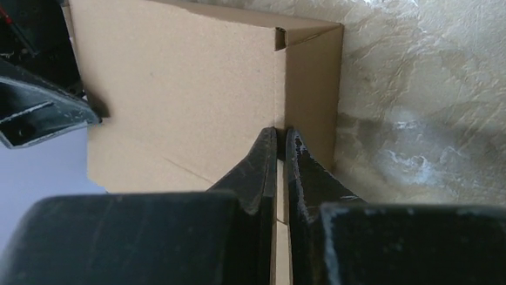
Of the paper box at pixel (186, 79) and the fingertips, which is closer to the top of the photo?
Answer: The paper box at pixel (186, 79)
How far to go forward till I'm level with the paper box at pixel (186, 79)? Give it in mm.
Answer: About 34 millimetres
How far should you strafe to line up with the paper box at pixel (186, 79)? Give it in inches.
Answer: Left 1.9 inches
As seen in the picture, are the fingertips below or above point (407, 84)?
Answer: Below
